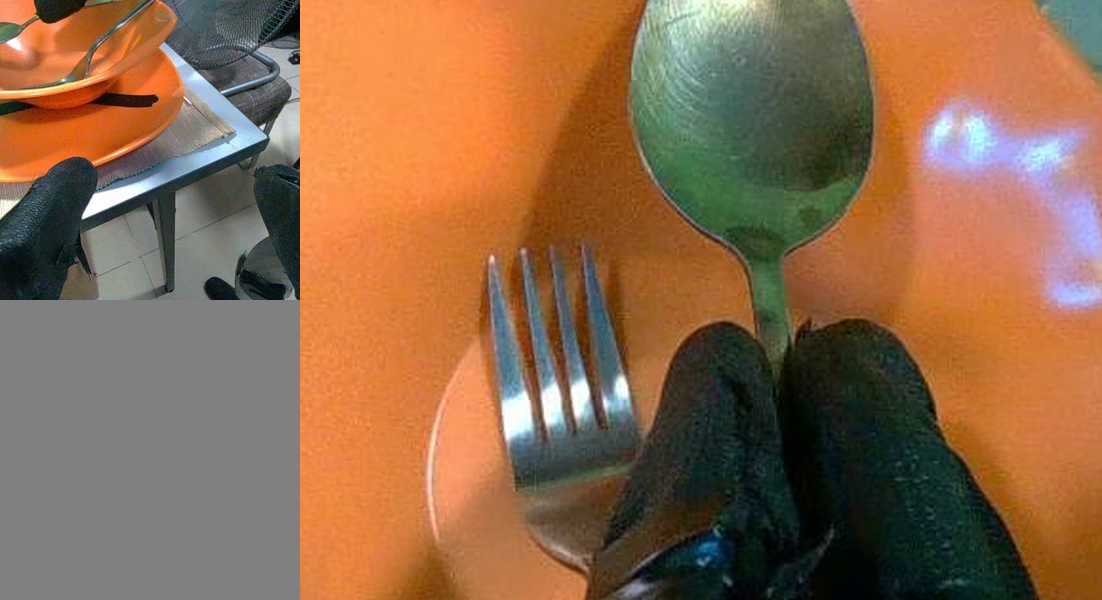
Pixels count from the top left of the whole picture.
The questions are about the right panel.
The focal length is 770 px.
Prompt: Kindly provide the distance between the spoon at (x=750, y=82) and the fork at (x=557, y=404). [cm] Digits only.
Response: 6.9

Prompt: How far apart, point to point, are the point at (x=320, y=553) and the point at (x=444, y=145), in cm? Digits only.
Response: 7.2

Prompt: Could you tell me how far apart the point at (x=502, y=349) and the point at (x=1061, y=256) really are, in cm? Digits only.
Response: 11.0

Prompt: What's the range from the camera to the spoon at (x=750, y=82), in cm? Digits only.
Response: 12.2

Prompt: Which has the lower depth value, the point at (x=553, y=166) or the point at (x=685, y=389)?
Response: point at (x=685, y=389)

